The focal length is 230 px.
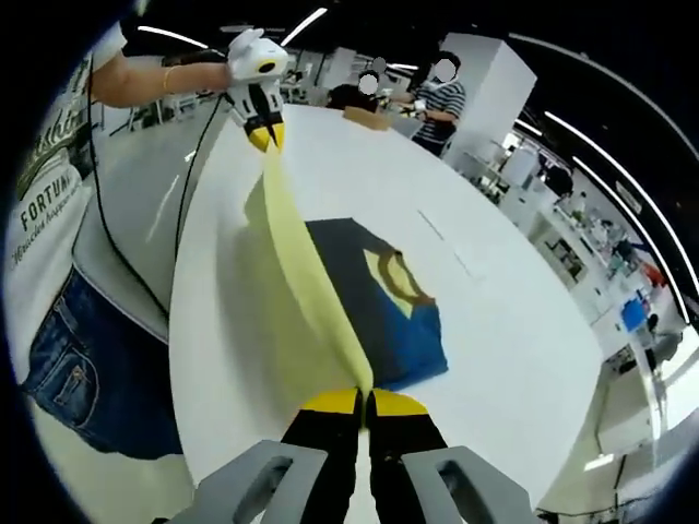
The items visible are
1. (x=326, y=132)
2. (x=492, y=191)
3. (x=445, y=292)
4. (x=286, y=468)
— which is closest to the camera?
(x=286, y=468)

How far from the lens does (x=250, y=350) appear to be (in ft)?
0.797

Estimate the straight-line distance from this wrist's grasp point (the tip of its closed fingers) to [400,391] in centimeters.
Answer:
16.3

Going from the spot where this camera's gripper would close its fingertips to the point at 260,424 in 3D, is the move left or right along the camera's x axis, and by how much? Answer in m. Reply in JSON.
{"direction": "left", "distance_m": 0.118}

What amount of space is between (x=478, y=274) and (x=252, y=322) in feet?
1.559

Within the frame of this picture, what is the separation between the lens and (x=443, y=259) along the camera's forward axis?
486 mm

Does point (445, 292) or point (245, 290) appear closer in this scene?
point (245, 290)

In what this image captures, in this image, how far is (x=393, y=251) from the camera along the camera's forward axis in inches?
16.63

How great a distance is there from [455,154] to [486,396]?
291.0 cm

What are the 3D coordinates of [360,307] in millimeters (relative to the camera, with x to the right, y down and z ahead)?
(-1, 37, 323)

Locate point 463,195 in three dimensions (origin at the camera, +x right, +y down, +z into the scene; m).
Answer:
(0.415, -0.347, 0.834)

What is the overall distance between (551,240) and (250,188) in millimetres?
4730

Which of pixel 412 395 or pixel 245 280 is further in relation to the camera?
pixel 245 280

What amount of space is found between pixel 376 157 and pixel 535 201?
190.1 cm

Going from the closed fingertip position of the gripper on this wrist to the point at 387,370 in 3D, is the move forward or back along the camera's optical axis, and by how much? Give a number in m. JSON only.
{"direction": "forward", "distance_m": 0.143}

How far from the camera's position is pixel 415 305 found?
35.4cm

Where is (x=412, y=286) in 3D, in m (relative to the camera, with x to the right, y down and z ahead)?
(0.084, 0.009, 0.381)

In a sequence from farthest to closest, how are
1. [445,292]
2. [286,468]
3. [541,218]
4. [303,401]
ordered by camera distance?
[541,218] > [445,292] > [303,401] > [286,468]

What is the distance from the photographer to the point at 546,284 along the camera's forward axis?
0.614m

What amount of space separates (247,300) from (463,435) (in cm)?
34.0

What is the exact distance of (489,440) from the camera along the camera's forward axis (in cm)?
23.1

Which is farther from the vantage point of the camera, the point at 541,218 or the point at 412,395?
the point at 541,218

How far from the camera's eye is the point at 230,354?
232 mm

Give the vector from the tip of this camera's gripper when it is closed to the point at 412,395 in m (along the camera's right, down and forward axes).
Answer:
(0.052, 0.089, 0.134)

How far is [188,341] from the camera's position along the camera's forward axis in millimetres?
221

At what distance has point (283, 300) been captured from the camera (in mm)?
301

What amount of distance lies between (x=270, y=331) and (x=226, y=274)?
115mm
